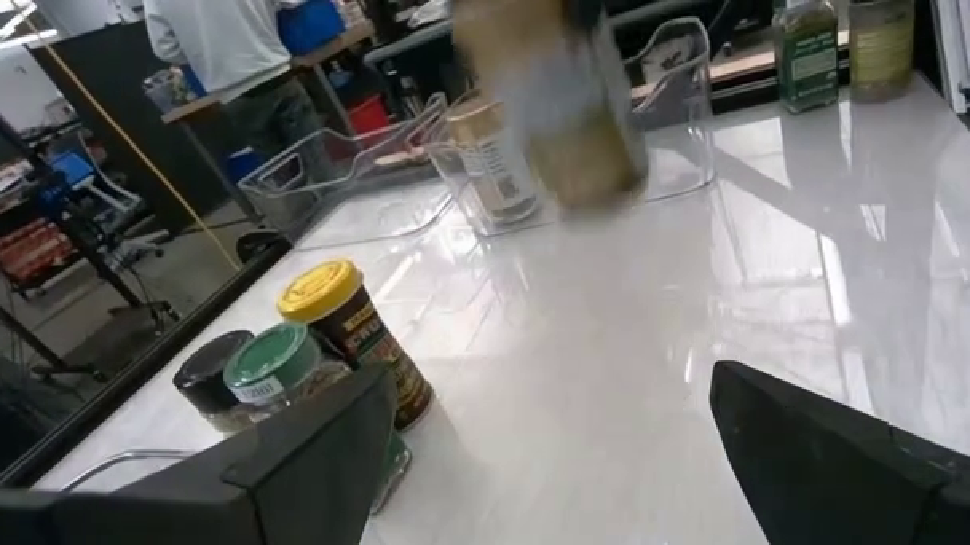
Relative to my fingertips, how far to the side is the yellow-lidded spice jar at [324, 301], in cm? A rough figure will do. left by 11 cm
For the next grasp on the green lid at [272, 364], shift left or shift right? left
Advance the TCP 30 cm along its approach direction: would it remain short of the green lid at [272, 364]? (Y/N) N
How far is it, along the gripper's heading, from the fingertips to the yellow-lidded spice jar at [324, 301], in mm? 165 mm
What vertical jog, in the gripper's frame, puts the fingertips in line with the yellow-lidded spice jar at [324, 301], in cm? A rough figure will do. down by 5 cm
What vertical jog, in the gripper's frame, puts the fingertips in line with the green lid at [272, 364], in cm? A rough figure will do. down by 6 cm
